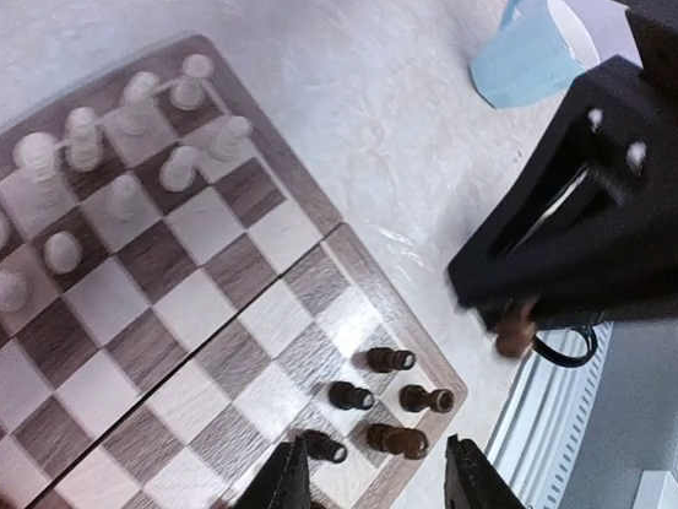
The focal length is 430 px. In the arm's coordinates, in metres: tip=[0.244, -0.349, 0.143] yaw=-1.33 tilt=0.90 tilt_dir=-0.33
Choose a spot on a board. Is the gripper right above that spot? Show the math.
Board: at (139, 391)
Spot straight below the gripper: (237, 409)
Error right in the image ≈ -0.046 m
Error up in the image ≈ 0.007 m
Image right, in the arm's axes = (cos(yaw), sin(yaw)) = (cos(-1.33), sin(-1.33)) = (0.238, -0.971)
Image up, in the arm's axes = (-sin(yaw), cos(yaw)) = (0.971, 0.238)
Move = error right × image right + error up × image up = -0.046 × (0.238, -0.971) + 0.007 × (0.971, 0.238) = (-0.004, 0.046) m
Target = tip + move = (0.244, -0.349) + (-0.004, 0.046) = (0.240, -0.303) m
Distance to move = √((-0.004)² + 0.046²) = 0.046 m
Lined up (within 0.02 m)? 0.046 ≥ 0.02, so no
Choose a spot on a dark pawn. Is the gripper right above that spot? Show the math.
Dark pawn: at (386, 439)
Spot straight below the gripper: (237, 409)
Error right in the image ≈ 0.076 m
Error up in the image ≈ -0.020 m
Image right, in the arm's axes = (cos(yaw), sin(yaw)) = (cos(-1.33), sin(-1.33)) = (0.238, -0.971)
Image up, in the arm's axes = (-sin(yaw), cos(yaw)) = (0.971, 0.238)
Move = error right × image right + error up × image up = 0.076 × (0.238, -0.971) + (-0.020) × (0.971, 0.238) = (-0.001, -0.079) m
Target = tip + move = (0.244, -0.349) + (-0.001, -0.079) = (0.243, -0.428) m
Distance to move = √((-0.001)² + (-0.079)²) = 0.079 m
Lined up (within 0.02 m)? 0.079 ≥ 0.02, so no
